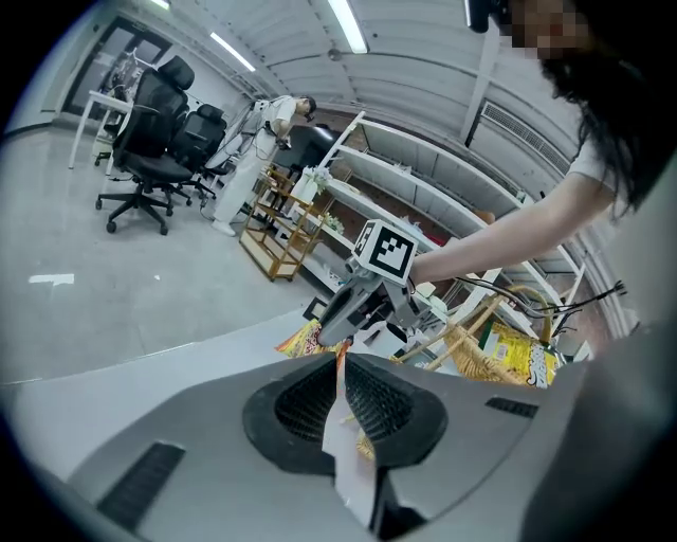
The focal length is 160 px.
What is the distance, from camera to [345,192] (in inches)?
58.33

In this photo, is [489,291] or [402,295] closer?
[402,295]

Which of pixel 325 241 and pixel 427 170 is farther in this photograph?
pixel 325 241

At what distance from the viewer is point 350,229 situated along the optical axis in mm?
2126

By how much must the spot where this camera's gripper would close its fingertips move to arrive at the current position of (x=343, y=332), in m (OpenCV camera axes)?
(-0.004, 0.028, 0.099)

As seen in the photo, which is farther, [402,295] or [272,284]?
[272,284]

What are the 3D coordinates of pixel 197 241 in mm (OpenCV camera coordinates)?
(-1124, -247, 1001)

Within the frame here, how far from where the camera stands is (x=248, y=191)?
1.436 meters

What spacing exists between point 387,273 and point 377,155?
8.039ft

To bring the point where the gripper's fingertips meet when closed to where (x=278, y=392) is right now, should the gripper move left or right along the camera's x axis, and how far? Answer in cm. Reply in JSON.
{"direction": "left", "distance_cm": 3.7}

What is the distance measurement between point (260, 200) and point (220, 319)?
2481 mm

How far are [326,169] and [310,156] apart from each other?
1.105m

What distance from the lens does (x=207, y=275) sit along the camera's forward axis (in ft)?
2.744

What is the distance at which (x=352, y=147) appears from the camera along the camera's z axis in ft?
6.897

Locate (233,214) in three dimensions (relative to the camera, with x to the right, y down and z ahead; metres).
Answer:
(-1.132, -0.623, 1.455)

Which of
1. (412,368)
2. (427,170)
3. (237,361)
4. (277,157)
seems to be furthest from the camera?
(277,157)

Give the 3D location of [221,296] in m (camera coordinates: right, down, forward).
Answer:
(-0.680, 0.136, 0.791)

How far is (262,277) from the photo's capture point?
122.5cm

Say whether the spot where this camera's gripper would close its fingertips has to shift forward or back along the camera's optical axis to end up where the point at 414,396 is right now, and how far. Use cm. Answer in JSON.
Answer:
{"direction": "back", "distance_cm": 4.8}

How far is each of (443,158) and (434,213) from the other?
0.603 m

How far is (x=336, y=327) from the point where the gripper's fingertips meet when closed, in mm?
101

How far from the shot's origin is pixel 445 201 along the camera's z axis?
1152 millimetres

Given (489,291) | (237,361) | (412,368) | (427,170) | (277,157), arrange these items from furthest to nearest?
(277,157) > (427,170) > (489,291) > (237,361) > (412,368)

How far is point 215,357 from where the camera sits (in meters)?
0.180

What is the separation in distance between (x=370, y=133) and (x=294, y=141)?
3.807ft

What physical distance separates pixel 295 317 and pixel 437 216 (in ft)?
6.213

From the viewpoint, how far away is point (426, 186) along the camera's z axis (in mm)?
1199
